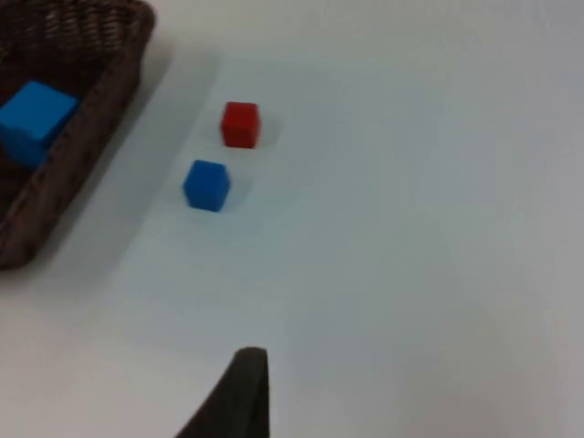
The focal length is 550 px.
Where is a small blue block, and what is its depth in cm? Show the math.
Position in the image: (207, 185)
Edges: (202, 209), (211, 161)
Span in pixels = sqrt((211 - 202)^2 + (209 - 161)^2) = 49 px
Physical span ≈ 4.1 cm
Distance from the camera = focal length * physical span / span in pixels = 550 * 4.1 / 49 = 46.0 cm
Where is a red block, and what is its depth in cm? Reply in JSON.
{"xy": [242, 124], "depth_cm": 49.5}
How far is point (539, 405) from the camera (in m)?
0.37
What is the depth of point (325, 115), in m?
0.53
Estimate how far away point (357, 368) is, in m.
0.40
